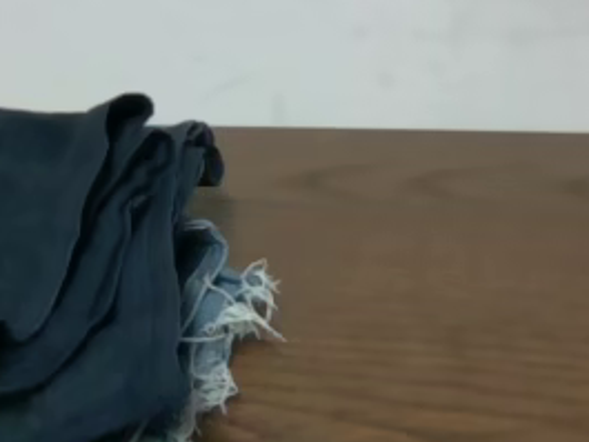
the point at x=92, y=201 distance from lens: 32.8 cm.
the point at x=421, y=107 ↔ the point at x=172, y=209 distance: 32.2 cm.
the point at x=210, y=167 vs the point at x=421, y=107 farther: The point at x=421, y=107.
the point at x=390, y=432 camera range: 31.9 cm.
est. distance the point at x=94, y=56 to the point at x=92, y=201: 31.4 cm.
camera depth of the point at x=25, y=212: 33.9 cm.
